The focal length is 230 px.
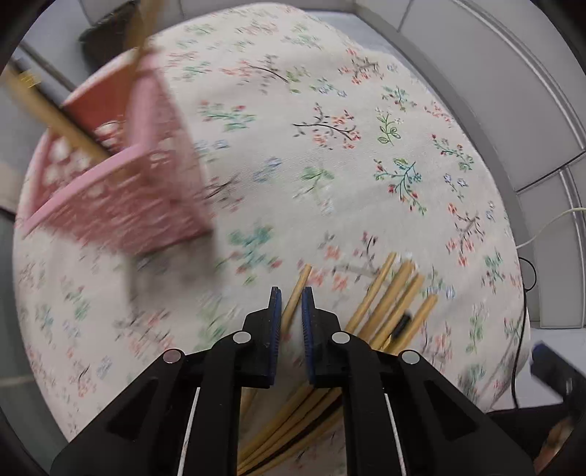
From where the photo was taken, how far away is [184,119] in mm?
163

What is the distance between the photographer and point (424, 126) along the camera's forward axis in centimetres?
17.7

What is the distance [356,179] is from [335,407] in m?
0.161

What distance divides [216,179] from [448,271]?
0.194 m

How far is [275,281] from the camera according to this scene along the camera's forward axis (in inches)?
5.57

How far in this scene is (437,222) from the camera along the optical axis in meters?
0.157

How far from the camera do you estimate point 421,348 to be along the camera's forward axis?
136 millimetres

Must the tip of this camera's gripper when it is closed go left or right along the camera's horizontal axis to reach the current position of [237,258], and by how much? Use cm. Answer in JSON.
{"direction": "left", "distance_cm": 3.6}

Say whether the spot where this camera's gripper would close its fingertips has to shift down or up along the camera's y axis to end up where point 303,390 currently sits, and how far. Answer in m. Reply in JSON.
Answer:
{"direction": "down", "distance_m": 0.058}

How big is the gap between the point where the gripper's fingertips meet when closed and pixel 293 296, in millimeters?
9

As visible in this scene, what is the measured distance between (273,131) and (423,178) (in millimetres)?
131

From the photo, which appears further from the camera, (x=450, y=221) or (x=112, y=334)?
(x=450, y=221)

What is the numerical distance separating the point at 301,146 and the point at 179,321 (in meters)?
0.155

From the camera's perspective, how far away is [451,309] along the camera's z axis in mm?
143

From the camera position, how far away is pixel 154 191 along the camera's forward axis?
7.3cm

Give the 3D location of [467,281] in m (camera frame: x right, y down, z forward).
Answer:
(0.149, 0.036, 0.148)

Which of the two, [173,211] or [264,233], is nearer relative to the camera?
[173,211]

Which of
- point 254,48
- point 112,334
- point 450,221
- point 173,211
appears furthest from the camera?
point 254,48

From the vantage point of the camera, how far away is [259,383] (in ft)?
0.215

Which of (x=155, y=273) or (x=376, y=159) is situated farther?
(x=376, y=159)

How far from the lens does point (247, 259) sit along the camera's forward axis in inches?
5.65

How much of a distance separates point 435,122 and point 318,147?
0.140 meters

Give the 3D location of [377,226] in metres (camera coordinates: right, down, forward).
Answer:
(0.060, -0.009, 0.153)

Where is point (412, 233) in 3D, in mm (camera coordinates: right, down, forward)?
(90, -4, 154)

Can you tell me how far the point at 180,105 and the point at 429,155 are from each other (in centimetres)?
23.5

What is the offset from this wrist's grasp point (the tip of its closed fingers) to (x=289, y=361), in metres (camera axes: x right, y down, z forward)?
(-0.002, 0.044, 0.001)

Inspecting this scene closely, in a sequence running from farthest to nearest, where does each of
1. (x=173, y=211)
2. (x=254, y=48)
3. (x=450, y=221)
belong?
(x=254, y=48) → (x=450, y=221) → (x=173, y=211)
